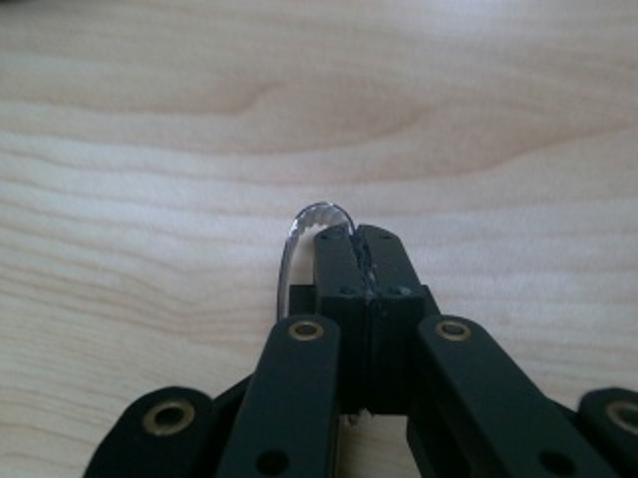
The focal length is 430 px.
**Tell me how far into the scene the spot at x=8, y=365 sits, measured from the camera. (in millimeters)**
Looks like 121 millimetres.

**Estimate the camera's range to the spot at x=407, y=148. (in millimeters)**
Maybe 133 millimetres.

**What is the distance between the camera and the spot at x=28, y=132? (in millimeters)**
144 millimetres or so.

**For this image, determine the depth of the spot at x=92, y=32. (in millimeters)**
155 millimetres.

**Find the depth of the spot at x=304, y=106. (in millimeters)**
Around 140 millimetres.

**Depth estimate for the spot at x=475, y=166, please. (in millimeters)**
130 millimetres or so.

